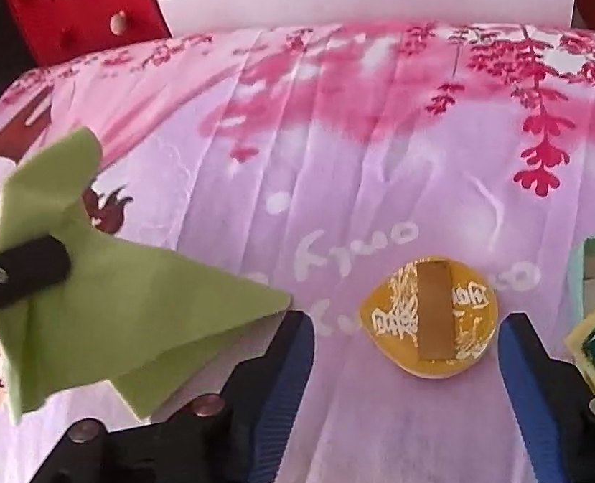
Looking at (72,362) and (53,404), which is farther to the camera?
(53,404)

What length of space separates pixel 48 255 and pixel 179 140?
153 mm

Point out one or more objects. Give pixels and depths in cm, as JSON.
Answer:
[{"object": "round yellow-orange puck", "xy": [431, 319], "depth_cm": 15.6}, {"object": "pink-and-lilac cartoon-print sheet", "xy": [394, 159], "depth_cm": 22.9}]

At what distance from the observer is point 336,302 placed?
19.1 centimetres

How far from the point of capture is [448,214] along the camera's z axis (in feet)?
0.658

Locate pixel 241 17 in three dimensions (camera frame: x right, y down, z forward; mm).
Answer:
(-64, -212, 387)

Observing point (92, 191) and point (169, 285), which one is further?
point (92, 191)

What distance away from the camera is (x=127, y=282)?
0.161 m

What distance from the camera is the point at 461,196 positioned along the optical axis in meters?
0.204

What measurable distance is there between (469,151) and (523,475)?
0.536 feet

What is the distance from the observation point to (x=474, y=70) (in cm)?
25.3

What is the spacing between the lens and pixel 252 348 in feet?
0.620

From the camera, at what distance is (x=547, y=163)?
0.653 ft

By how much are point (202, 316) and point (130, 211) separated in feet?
0.390

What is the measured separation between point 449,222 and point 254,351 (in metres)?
0.107

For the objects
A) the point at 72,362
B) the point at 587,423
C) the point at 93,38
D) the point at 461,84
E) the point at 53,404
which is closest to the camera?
the point at 587,423

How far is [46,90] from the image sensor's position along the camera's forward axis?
41.5 centimetres

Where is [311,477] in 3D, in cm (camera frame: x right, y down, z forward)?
(0.1, 8.9, 15.1)
